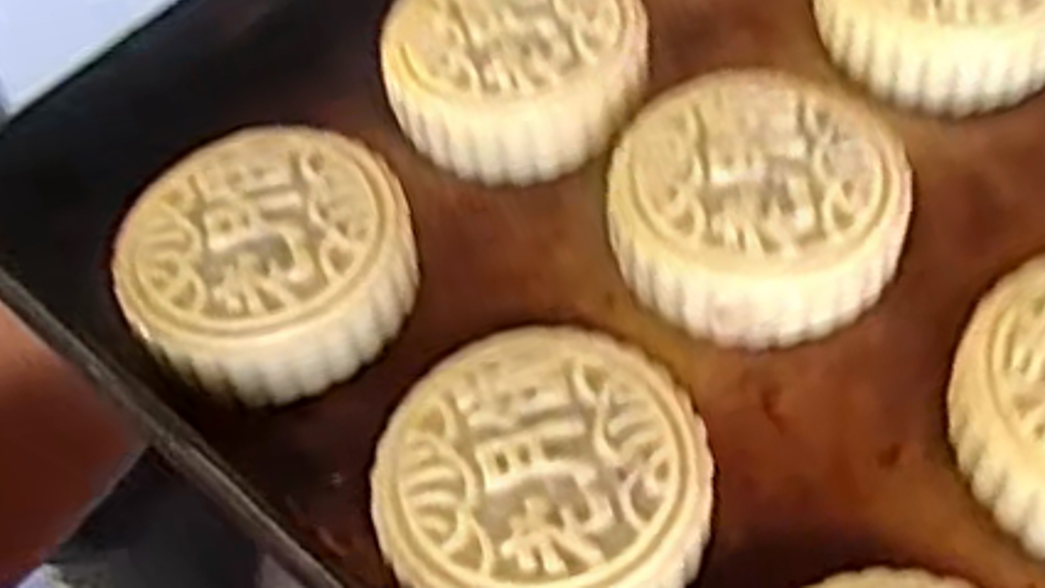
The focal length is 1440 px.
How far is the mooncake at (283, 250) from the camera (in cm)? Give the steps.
Endpoints: (111, 265), (419, 267)
Physical size: about 7.7 cm
Size in the image = sqrt((419 - 111)^2 + (267 - 265)^2) = 308 px
Depth = focal length * physical size / size in the image = 1440 * 7.7 / 308 = 36.0 cm
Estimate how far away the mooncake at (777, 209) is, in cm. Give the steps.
Endpoints: (606, 207), (913, 207)
Physical size: about 7.7 cm
Size in the image = 913 - 606 = 307 px
Depth = focal length * physical size / size in the image = 1440 * 7.7 / 307 = 36.1 cm
